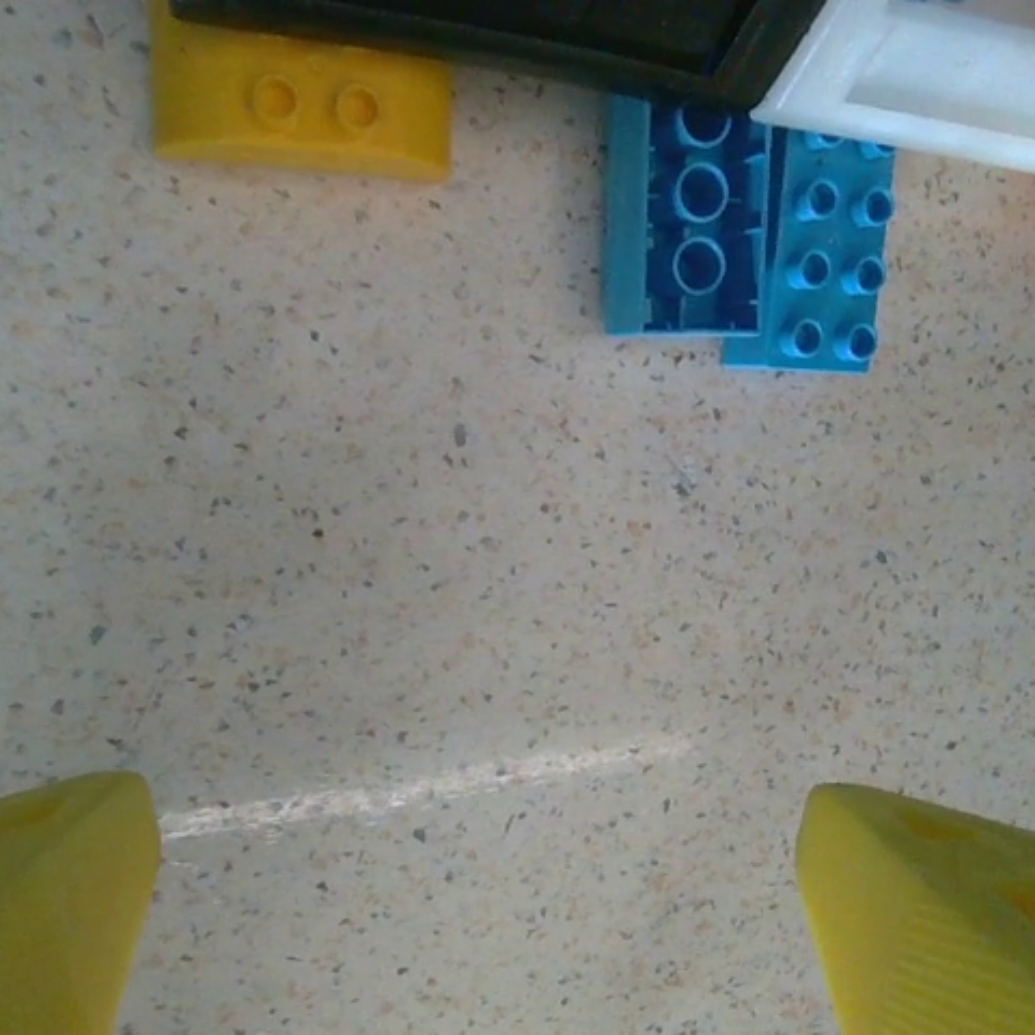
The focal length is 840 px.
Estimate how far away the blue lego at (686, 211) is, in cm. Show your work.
Physical span ≈ 4.9 cm
Opposite edges: (683, 333), (690, 106)
Apparent span = √((690 − 683)² + (333 − 106)²) = 227 px
Distance from the camera = focal length × physical span / apparent span = 840 × 4.9 / 227 = 18.1 cm
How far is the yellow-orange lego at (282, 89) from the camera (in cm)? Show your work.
Physical span ≈ 6.0 cm
Opposite edges: (153, 78), (450, 104)
Apparent span = √((450 − 153)² + (104 − 78)²) = 298 px
Distance from the camera = focal length × physical span / apparent span = 840 × 6.0 / 298 = 16.9 cm
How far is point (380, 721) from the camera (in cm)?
21.2
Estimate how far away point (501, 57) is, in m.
0.162
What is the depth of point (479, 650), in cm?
21.6
